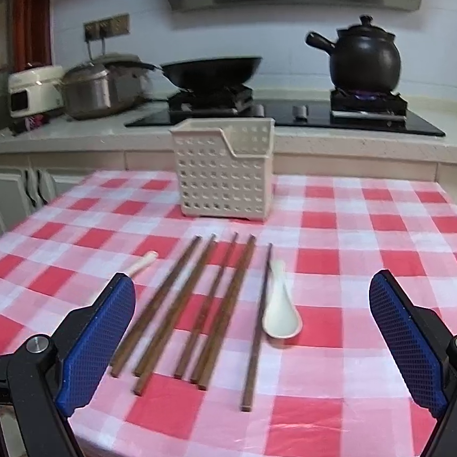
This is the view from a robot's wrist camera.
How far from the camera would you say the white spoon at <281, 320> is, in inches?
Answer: 11.7 inches
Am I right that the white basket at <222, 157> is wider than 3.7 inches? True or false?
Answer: true
